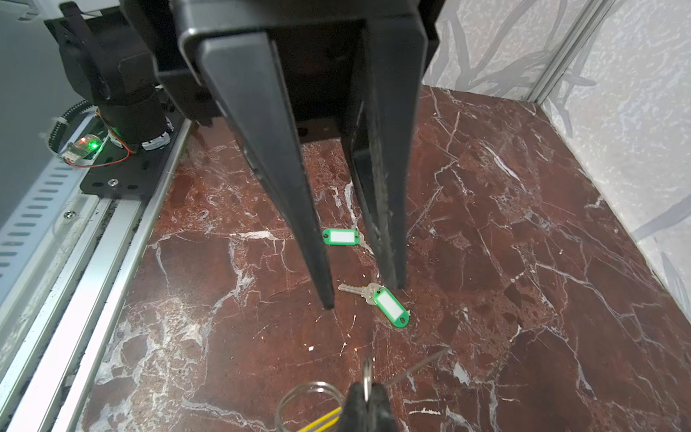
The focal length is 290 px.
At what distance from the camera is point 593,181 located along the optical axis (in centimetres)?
53.9

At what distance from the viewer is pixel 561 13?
1.966ft

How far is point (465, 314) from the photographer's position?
0.336 metres

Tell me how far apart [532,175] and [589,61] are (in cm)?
30.6

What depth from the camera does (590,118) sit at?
58.7cm

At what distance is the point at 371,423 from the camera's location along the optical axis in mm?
72

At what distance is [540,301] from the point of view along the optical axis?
1.191ft

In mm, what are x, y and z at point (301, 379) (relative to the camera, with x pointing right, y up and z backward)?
(-41, -145, -274)

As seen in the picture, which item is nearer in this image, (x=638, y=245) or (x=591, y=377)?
(x=591, y=377)

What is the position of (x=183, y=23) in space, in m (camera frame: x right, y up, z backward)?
(-0.042, 0.047, -0.082)

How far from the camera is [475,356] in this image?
309mm

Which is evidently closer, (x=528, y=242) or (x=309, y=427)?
(x=309, y=427)

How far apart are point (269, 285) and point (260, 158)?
0.854 feet

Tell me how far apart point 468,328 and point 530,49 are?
63.5 centimetres

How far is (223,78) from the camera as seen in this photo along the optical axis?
0.081m

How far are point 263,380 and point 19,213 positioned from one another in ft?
1.017

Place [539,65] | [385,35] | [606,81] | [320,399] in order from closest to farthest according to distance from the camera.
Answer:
[385,35] < [320,399] < [606,81] < [539,65]

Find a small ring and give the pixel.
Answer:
[366, 376]
